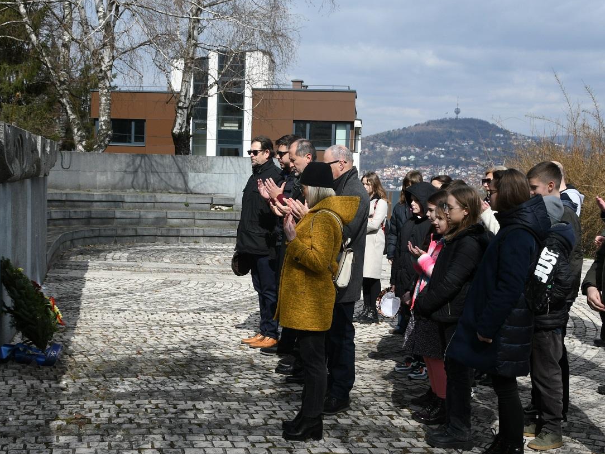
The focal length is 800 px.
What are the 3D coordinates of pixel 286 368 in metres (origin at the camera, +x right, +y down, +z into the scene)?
(-0.14, 1.25, 7.06)

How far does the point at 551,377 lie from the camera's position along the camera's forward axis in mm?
5637

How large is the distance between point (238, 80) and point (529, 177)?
19485mm

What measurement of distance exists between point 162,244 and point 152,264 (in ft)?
11.6

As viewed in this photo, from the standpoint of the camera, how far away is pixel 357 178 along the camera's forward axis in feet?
20.3

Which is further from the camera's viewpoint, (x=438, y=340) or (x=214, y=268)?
(x=214, y=268)

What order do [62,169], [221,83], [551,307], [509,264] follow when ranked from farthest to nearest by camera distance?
[221,83], [62,169], [551,307], [509,264]

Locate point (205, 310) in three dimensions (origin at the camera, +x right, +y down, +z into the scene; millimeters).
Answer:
(-1230, 1057, 10074)

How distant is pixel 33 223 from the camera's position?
32.4ft

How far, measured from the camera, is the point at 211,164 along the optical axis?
75.0 ft

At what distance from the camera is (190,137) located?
26726 mm

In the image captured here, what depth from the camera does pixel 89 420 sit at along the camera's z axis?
17.6ft

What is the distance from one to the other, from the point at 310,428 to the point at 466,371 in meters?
1.10

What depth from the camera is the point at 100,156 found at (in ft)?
72.6

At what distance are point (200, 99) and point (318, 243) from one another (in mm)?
21642

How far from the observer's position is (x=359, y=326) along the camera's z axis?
9578mm

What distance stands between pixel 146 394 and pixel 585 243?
12846 millimetres

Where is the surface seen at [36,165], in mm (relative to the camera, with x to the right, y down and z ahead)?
(-3180, -735, 9516)

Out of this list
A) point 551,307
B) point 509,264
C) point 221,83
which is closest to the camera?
point 509,264

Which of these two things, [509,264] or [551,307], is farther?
[551,307]

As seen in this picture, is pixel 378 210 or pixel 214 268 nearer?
pixel 378 210

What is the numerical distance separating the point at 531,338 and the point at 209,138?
55761 millimetres

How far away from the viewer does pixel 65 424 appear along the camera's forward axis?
206 inches
